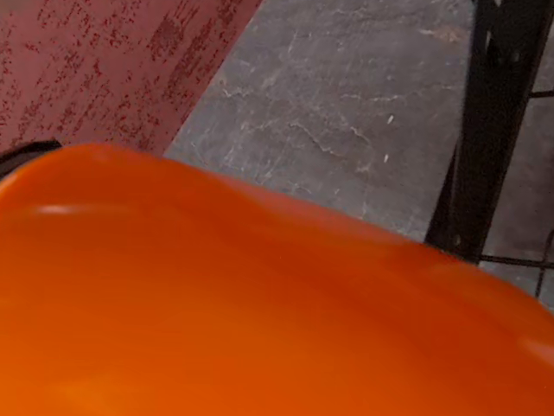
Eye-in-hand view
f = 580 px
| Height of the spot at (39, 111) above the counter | 10.7 cm |
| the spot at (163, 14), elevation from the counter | 5.1 cm |
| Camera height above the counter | 30.6 cm |
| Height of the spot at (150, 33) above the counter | 5.2 cm |
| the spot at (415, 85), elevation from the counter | 0.0 cm |
